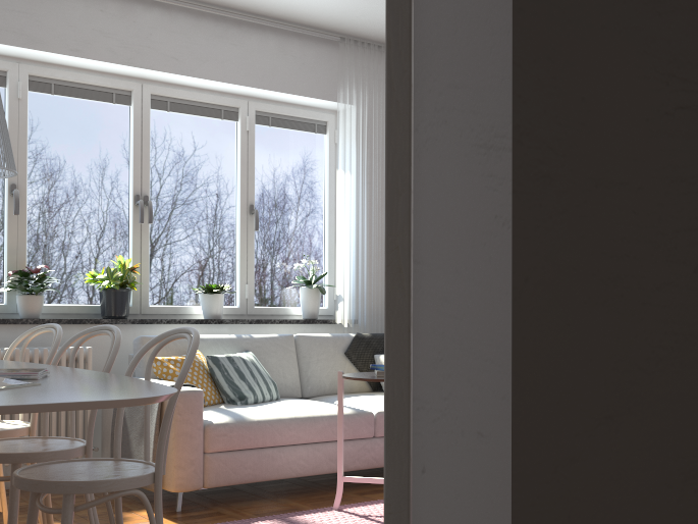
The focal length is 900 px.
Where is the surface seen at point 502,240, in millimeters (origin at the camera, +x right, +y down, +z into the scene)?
(101, -14, 595)

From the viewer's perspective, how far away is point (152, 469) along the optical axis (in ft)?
8.43

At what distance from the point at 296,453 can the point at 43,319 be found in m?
1.63

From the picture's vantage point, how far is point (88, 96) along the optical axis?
5.55 metres

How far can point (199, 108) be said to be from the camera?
599cm

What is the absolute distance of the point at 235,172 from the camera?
6.14m

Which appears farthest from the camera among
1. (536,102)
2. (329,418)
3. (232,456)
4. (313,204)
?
(313,204)

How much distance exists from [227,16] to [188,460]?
2914 mm

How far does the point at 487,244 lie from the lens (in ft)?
1.99

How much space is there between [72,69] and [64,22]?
0.33 metres

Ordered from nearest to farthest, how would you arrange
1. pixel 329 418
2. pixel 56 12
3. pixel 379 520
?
pixel 379 520 < pixel 329 418 < pixel 56 12

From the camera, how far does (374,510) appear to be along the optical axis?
4.35 metres

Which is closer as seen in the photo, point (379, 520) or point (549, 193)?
point (549, 193)

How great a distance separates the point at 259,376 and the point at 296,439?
574 millimetres

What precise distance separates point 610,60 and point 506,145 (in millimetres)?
123

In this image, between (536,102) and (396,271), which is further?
(396,271)

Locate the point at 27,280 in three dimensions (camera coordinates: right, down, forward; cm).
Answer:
(-180, 11, 504)

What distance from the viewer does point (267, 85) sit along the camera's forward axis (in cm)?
602

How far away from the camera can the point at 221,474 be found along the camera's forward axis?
14.5 feet

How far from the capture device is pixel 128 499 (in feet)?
15.3

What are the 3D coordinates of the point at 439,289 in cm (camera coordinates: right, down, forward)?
(6, 2, 64)

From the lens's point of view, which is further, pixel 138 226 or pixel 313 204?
pixel 313 204

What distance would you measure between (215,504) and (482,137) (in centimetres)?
420
